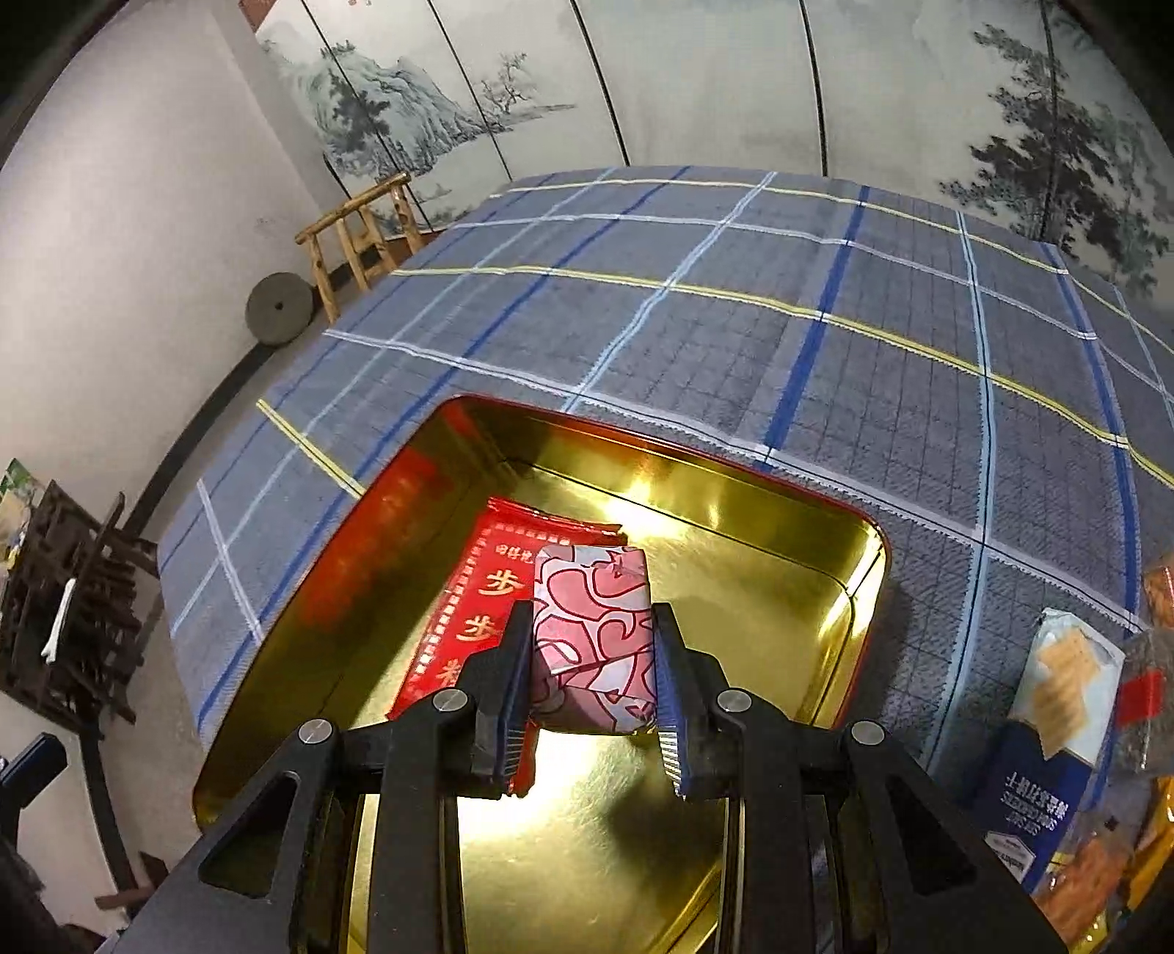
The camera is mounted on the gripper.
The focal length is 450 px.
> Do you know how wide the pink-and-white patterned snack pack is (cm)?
2.8 centimetres
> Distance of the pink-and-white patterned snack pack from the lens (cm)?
11.1 centimetres
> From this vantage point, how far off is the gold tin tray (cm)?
15.4 centimetres
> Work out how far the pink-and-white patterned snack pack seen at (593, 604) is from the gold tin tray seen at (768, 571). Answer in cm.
7.7 centimetres
